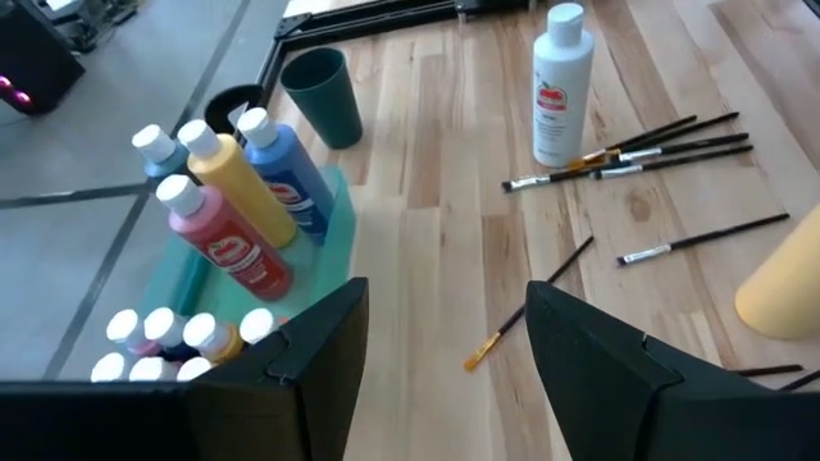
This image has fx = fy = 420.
Would the dark cup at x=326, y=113 need a longer hook than the red bottle at x=203, y=219 to pull it in to the camera? Return JSON.
Answer: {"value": "yes"}
If you read the photo like a line of Hebrew text, does the white bottle at x=565, y=45 come after or before the middle? Return JSON.
Answer: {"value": "before"}
If a background remover erased everything farther away than the nearer of the dark cup and the red bottle at x=203, y=219, would the dark cup survive? Return JSON.
Answer: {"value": "no"}
Taking min over x of the image's centre point and the yellow-orange bottle at x=218, y=164, which would be picked, the object or the centre? Return JSON.
Answer: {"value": "the object"}
A bar sliding in from the right side of the image would reach which one last, the dark cup or the white bottle at x=565, y=45? Return JSON.
Answer: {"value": "the dark cup"}
